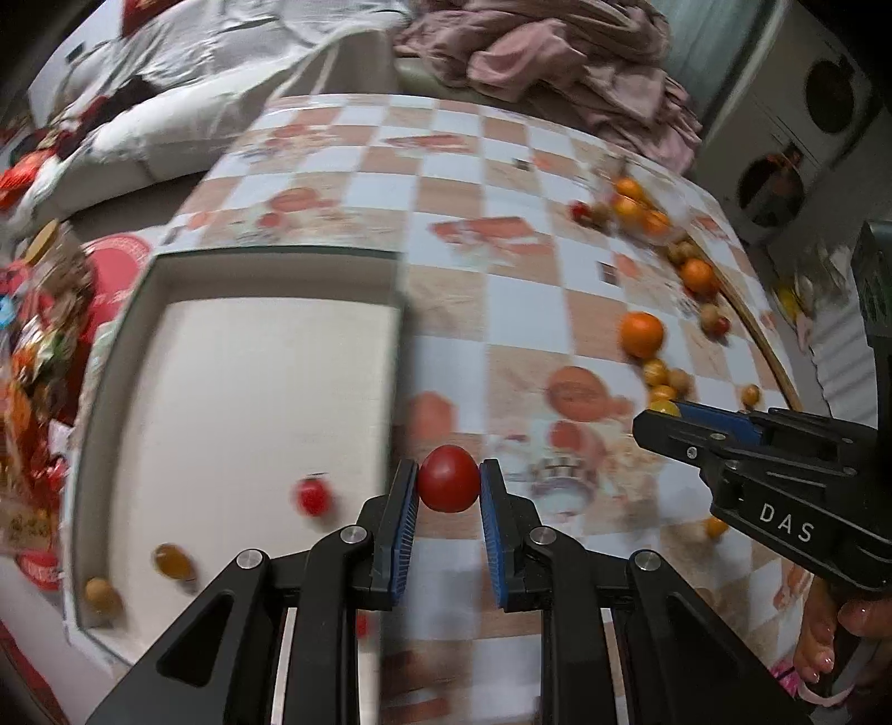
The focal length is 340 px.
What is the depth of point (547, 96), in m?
0.64
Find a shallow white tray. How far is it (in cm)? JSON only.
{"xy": [249, 371], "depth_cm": 19.7}
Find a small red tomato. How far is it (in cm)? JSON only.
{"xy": [447, 474], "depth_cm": 11.1}
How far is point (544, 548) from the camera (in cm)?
7.5
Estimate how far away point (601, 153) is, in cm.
39.5
